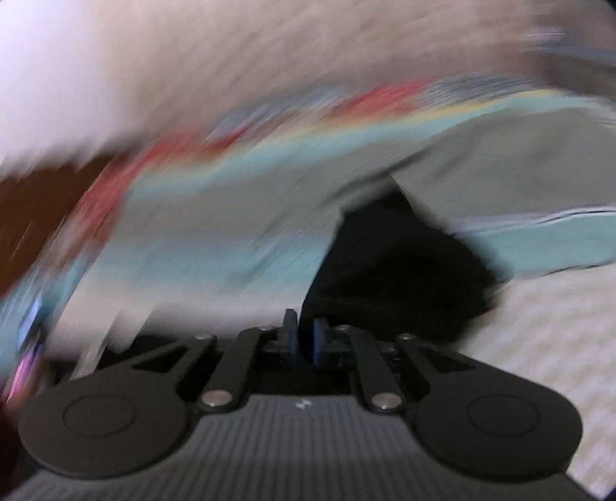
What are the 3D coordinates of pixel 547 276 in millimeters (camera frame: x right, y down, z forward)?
(253, 14, 232)

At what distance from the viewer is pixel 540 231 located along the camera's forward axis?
259 millimetres

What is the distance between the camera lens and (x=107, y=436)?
3.9 cm

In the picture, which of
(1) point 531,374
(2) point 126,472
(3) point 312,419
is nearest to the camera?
(2) point 126,472

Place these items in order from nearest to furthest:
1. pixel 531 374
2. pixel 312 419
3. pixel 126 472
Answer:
pixel 126 472
pixel 312 419
pixel 531 374

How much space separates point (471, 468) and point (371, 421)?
24 mm

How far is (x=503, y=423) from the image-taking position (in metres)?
0.045

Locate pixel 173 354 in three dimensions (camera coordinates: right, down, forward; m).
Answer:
(-0.043, 0.029, 0.081)

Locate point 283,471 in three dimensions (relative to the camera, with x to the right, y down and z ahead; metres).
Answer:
(-0.005, 0.036, 0.040)

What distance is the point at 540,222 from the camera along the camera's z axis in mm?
263

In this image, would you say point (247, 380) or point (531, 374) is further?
point (531, 374)

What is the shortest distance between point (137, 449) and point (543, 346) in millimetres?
281

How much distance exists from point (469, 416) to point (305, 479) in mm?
37

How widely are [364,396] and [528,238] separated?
32.1 centimetres

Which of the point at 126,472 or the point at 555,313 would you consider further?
the point at 555,313

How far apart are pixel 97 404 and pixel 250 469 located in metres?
0.040

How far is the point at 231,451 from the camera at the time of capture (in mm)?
44

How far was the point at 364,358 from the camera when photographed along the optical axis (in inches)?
3.12

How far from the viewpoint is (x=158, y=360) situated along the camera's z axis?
0.251 feet

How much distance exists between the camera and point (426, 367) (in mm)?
71

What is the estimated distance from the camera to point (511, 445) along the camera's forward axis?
3.8 cm

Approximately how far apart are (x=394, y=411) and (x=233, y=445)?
0.114 ft
